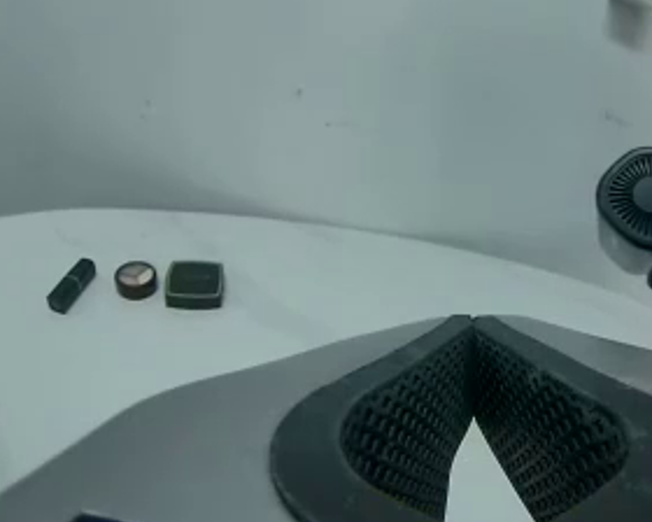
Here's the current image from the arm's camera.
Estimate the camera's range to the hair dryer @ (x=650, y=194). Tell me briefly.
15.1 cm.
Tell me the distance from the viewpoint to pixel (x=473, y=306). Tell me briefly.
The camera is 50.5 cm from pixel (x=473, y=306).
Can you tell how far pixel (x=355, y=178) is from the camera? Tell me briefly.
Maybe 59.5 cm.
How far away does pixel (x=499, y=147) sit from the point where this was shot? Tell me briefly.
54.1 cm or so.
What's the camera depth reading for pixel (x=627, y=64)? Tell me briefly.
It's roughly 41.7 cm from the lens.
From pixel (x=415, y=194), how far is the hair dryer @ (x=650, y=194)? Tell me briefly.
Straight line: 46.1 cm.
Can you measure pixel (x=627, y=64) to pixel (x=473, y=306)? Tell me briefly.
Looks like 54.8 cm.
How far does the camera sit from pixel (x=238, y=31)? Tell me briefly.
Approximately 48.3 cm.
